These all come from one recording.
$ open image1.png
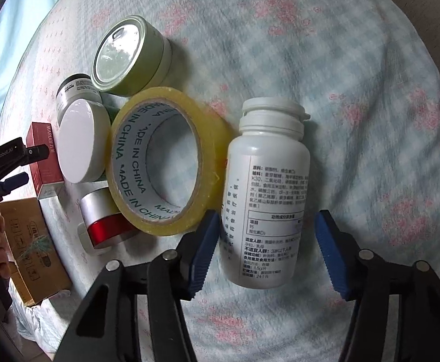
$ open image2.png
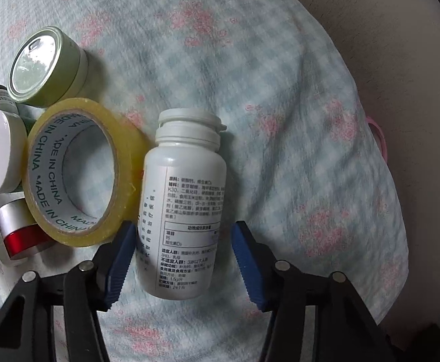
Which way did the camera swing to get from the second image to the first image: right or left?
Left

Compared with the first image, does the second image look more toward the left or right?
Right

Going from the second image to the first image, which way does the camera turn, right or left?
Left

